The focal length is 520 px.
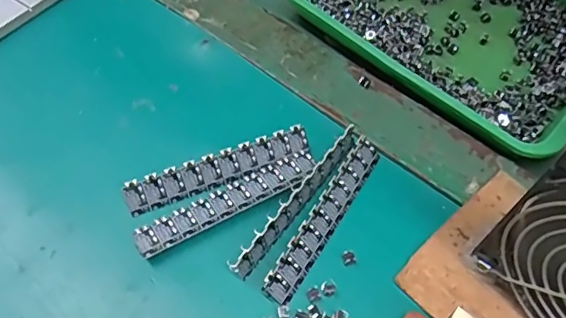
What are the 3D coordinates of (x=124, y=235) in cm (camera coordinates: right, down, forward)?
(-8.5, 4.1, 27.7)

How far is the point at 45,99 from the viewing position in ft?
1.054

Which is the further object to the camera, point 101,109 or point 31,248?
point 101,109

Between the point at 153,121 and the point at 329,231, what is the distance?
129 mm

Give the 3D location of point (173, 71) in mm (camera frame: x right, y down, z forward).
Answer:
(-73, -58, 344)

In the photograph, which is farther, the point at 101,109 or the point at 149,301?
the point at 101,109

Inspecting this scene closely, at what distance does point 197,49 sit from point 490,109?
0.642 feet

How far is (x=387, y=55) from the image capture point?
342mm

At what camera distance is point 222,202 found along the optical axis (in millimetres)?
285

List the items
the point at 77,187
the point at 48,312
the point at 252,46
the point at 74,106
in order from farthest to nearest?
the point at 252,46, the point at 74,106, the point at 77,187, the point at 48,312

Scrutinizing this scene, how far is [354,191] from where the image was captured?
11.82 inches

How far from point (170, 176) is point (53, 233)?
0.224 feet

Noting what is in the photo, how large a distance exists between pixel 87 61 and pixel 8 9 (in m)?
0.074

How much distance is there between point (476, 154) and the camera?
31.8cm

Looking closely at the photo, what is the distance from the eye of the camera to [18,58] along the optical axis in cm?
33.9

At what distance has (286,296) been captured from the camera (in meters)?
0.263

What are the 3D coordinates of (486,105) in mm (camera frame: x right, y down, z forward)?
(130, -34, 333)

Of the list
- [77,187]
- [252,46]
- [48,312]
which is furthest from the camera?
[252,46]

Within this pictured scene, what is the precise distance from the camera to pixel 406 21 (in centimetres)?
37.1

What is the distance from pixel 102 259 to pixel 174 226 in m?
0.041

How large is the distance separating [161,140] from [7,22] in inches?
5.65

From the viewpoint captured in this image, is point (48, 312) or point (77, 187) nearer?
point (48, 312)

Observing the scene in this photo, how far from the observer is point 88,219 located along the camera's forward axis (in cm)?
28.2
